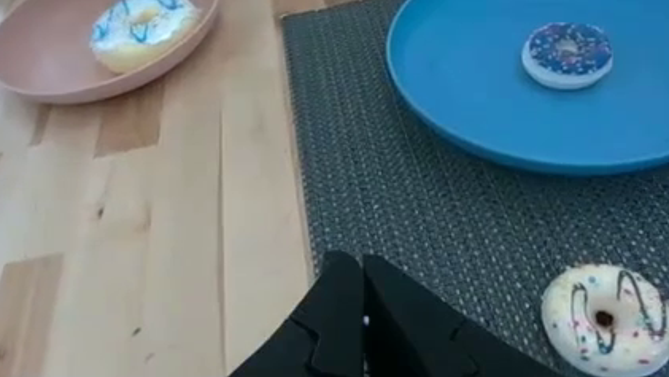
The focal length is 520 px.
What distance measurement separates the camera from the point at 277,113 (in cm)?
33.7

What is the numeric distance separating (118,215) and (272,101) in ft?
0.401

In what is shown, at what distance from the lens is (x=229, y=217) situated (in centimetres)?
29.0

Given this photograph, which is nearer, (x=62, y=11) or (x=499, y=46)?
(x=499, y=46)

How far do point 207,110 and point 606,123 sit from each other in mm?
243

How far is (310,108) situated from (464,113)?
0.097 metres

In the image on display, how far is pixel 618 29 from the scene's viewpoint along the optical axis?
330 millimetres

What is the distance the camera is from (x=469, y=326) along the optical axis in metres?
0.074

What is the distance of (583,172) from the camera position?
247 mm

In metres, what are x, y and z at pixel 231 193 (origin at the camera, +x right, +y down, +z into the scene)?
(-0.061, 0.003, 0.301)

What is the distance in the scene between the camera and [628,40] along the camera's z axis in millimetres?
324

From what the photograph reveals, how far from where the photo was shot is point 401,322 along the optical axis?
75mm

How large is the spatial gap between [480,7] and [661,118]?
0.135 meters

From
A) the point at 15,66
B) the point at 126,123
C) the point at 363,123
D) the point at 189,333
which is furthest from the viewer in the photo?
the point at 15,66

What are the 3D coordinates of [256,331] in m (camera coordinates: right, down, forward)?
(-0.037, 0.068, 0.245)

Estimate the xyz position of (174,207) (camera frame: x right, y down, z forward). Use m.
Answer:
(-0.094, 0.011, 0.299)

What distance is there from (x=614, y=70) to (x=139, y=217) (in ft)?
0.958

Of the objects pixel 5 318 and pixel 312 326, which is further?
pixel 5 318

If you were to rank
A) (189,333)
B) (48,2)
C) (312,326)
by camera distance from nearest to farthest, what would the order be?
1. (312,326)
2. (189,333)
3. (48,2)

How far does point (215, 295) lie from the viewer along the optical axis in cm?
26.0

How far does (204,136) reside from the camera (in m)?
0.334

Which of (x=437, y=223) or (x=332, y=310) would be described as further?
(x=437, y=223)

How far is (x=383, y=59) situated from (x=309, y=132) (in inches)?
3.18
